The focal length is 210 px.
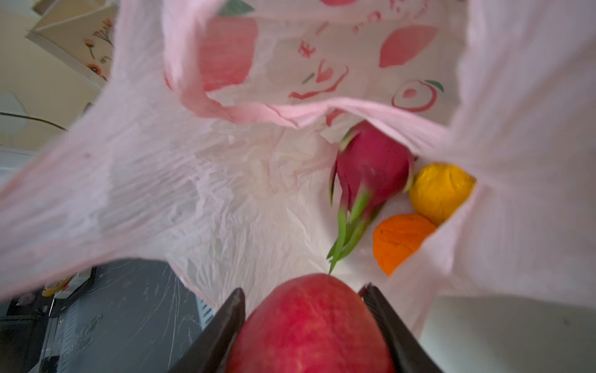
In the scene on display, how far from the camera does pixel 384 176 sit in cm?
23.5

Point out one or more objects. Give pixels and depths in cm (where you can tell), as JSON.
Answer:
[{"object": "red fruit", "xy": [309, 325], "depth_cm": 6.6}, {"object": "pink bag", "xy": [161, 180]}, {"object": "handle", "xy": [258, 112]}]

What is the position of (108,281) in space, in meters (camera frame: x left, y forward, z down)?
(0.465, 0.489, 0.220)

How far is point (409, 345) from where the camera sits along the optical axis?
6.2cm

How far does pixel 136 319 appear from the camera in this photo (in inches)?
15.55

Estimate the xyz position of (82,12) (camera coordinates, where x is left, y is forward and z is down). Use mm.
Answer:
(251, 233, -177)

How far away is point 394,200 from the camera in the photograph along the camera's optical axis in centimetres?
27.3

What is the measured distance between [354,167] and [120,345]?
1.710 feet

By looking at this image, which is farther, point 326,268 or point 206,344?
point 326,268

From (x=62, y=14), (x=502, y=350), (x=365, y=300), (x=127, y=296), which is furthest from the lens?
(x=127, y=296)

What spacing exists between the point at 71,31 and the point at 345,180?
0.343 metres

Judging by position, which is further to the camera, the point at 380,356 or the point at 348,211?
the point at 348,211

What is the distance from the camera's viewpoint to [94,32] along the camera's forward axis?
9.42 inches

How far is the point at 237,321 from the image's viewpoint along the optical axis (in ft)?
0.278

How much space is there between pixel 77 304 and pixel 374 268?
71.3 centimetres

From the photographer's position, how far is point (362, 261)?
0.261 m

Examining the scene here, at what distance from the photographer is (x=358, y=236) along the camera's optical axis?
10.44 inches

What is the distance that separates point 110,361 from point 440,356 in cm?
54.1
